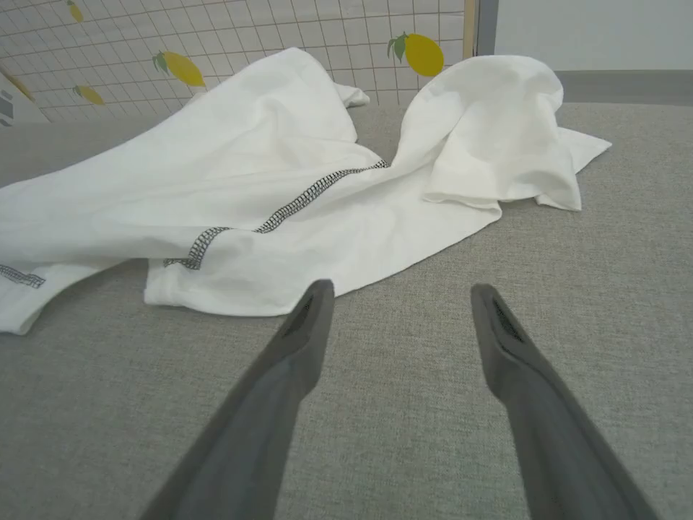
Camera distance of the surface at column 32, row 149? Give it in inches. ~16.3 in
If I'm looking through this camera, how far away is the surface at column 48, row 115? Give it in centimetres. ~116.9 cm
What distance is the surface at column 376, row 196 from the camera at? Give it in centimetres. ~24.1 cm
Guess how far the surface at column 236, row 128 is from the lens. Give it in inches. ~12.0 in
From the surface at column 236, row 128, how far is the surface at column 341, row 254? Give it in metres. ~0.161 m
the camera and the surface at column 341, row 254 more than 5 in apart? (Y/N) Y
